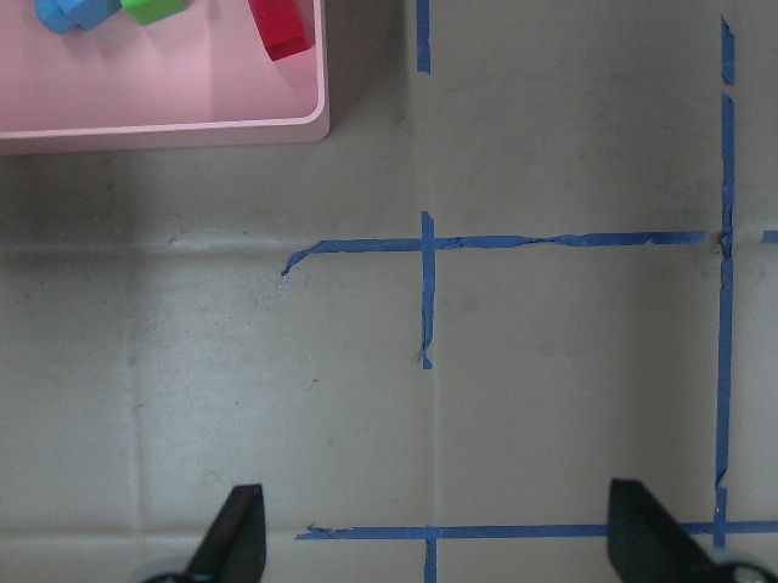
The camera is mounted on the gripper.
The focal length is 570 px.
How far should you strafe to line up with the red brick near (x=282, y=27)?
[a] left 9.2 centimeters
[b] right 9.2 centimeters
[a] left 9.2 centimeters
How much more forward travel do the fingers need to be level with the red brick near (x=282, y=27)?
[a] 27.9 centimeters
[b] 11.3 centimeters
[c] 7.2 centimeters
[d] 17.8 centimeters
[a] 27.9 centimeters
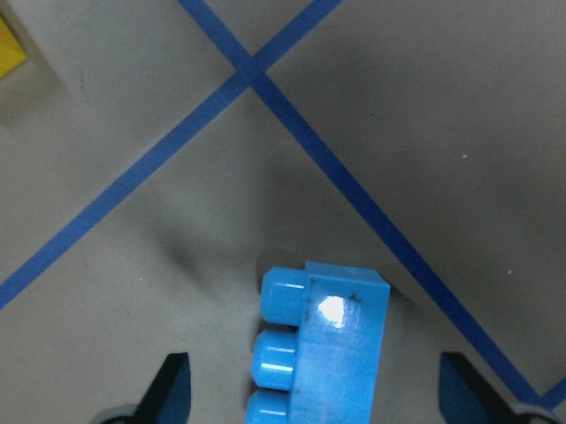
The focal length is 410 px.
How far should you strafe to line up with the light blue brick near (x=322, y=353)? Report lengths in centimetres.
right 0.4 centimeters
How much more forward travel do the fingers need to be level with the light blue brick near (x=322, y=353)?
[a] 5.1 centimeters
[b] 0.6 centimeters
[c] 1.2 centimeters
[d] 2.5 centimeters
[d] 2.5 centimeters
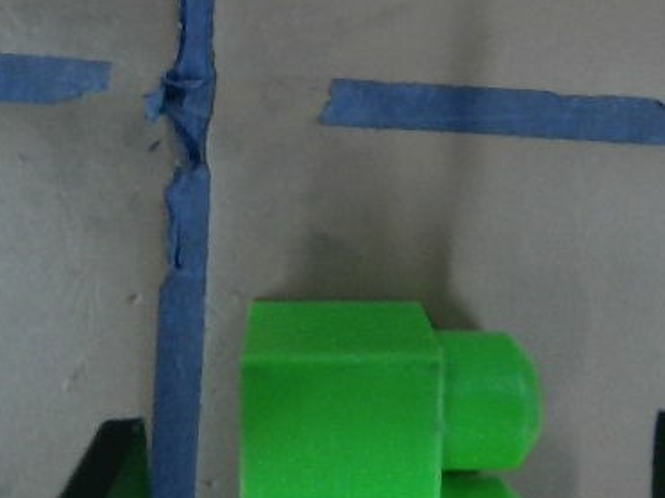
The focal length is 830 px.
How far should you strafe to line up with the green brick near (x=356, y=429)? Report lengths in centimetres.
left 0.8 centimeters
